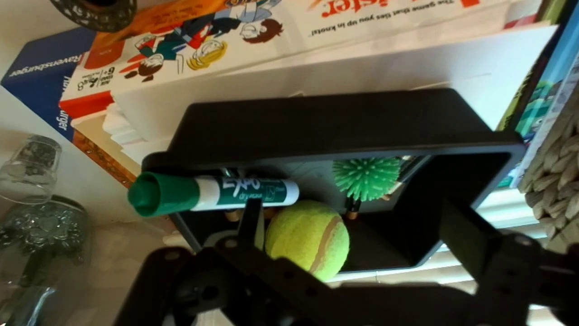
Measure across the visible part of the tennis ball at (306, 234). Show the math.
True span ~ 5.9 cm
Edge pixels: (272, 219), (347, 253)
Span in the image = sqrt((347 - 272)**2 + (253 - 219)**2) = 82 px
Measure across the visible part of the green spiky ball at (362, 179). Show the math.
True span ~ 3.4 cm
Edge pixels: (335, 181), (397, 178)
Span in the image = sqrt((397 - 335)**2 + (181 - 178)**2) = 62 px
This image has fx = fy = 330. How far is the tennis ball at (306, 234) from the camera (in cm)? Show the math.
Depth = focal length * true span / span in the image = 330 * 5.9 / 82 = 23.7 cm
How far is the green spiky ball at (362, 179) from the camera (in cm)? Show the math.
Depth = focal length * true span / span in the image = 330 * 3.4 / 62 = 18.1 cm
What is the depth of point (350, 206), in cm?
25.8
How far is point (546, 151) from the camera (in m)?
0.319
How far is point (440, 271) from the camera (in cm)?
41.1
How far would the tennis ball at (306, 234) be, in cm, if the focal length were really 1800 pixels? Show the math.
Depth = focal length * true span / span in the image = 1800 * 5.9 / 82 = 129.5 cm
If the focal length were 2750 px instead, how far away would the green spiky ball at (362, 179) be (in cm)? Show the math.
Depth = focal length * true span / span in the image = 2750 * 3.4 / 62 = 150.8 cm
